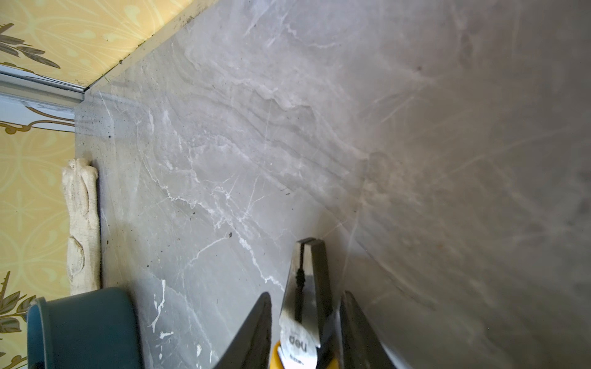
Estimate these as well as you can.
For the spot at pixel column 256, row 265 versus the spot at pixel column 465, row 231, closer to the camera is the spot at pixel column 465, row 231.
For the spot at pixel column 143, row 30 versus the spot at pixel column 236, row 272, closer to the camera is the spot at pixel column 236, row 272.
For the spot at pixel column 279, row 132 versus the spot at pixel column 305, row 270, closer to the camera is the spot at pixel column 305, row 270.
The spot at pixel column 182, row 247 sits 176 mm from the camera.
